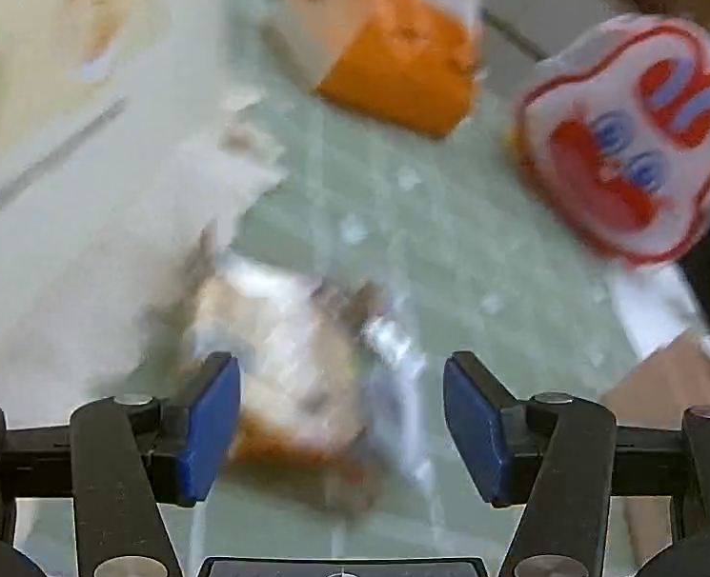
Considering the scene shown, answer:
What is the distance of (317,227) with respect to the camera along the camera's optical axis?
14.04 inches

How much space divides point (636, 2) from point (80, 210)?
1659mm

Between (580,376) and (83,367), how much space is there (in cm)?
31.5

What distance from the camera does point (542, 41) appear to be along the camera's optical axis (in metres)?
1.370

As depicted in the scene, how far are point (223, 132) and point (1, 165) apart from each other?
188 millimetres

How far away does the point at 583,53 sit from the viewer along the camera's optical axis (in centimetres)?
58.9

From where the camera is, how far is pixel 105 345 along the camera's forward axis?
0.221m

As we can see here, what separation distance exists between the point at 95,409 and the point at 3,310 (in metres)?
0.092

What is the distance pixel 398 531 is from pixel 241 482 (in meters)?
0.065

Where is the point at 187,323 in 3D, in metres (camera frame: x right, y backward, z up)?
(-0.061, -0.257, -0.013)

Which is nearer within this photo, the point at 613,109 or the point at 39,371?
the point at 39,371

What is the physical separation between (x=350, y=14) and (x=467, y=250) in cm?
17.2

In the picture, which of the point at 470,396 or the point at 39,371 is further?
the point at 39,371

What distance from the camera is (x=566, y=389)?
0.407 metres

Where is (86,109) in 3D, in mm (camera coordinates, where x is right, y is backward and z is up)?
(-80, -198, 52)

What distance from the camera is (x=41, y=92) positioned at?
170 mm

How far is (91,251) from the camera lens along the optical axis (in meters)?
0.220

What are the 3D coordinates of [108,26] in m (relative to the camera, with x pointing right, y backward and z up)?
(-0.076, -0.200, 0.079)

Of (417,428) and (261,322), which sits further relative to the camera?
(417,428)

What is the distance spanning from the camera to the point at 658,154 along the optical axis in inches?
22.72

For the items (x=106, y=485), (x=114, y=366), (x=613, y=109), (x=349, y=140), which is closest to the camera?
(x=106, y=485)

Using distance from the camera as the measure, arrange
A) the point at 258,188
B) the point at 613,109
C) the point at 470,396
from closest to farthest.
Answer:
the point at 470,396, the point at 258,188, the point at 613,109

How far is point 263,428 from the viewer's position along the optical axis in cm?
22.2
